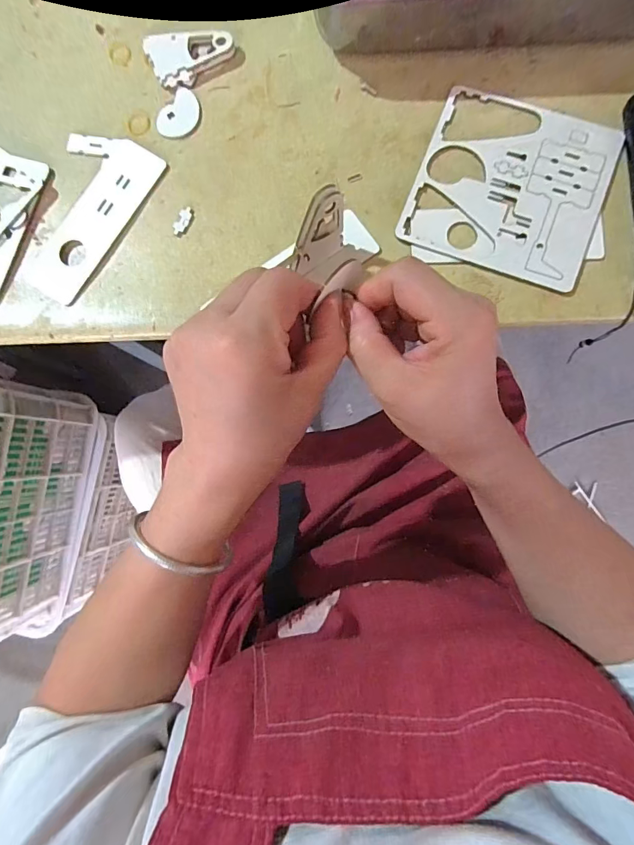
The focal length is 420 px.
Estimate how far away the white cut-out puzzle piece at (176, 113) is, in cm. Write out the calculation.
Opposite edges: (179, 86), (179, 139)
Physical size ≈ 4.5 cm
Size in the image = 139 − 86 = 53 px
Distance from the camera = focal length × physical size ÷ size in the image = 420 × 4.5 ÷ 53 = 35.7 cm
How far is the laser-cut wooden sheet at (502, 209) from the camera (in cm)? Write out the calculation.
Opposite edges: (413, 181), (601, 228)
Physical size ≈ 15.3 cm
Size in the image = √((601 − 413)² + (228 − 181)²) = 194 px
Distance from the camera = focal length × physical size ÷ size in the image = 420 × 15.3 ÷ 194 = 33.1 cm
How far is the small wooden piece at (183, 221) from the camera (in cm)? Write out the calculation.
Opposite edges: (190, 207), (176, 236)
Physical size ≈ 2.7 cm
Size in the image = √((190 − 176)² + (236 − 207)²) = 32 px
Distance from the camera = focal length × physical size ÷ size in the image = 420 × 2.7 ÷ 32 = 35.4 cm
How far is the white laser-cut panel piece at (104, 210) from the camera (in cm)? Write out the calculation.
Opposite edges: (127, 139), (33, 287)
Physical size ≈ 14.6 cm
Size in the image = √((127 − 33)² + (287 − 139)²) = 175 px
Distance from the camera = focal length × physical size ÷ size in the image = 420 × 14.6 ÷ 175 = 35.0 cm
